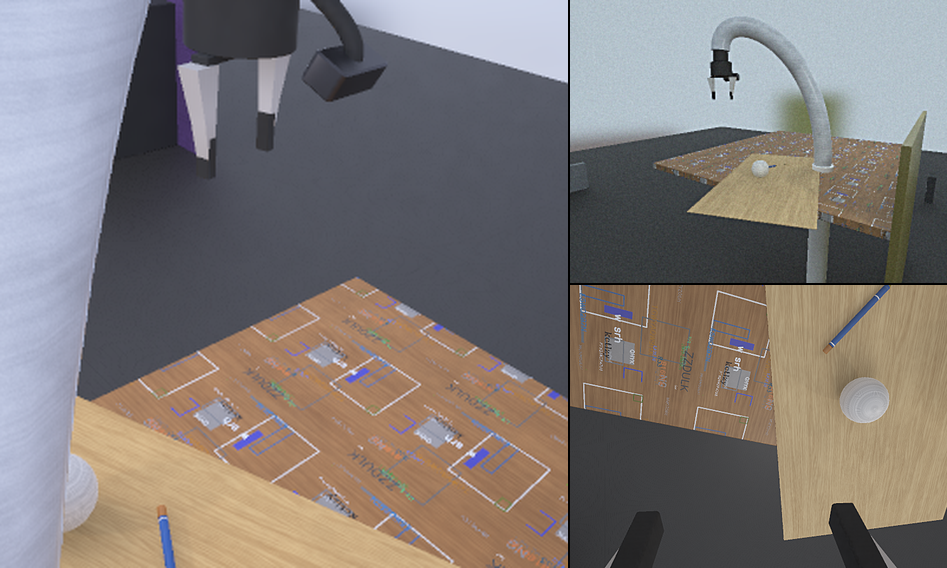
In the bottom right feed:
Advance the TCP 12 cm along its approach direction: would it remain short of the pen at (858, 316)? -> Yes.
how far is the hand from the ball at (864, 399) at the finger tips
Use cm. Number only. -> 28.5
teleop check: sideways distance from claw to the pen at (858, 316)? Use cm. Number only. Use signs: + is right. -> 15.8
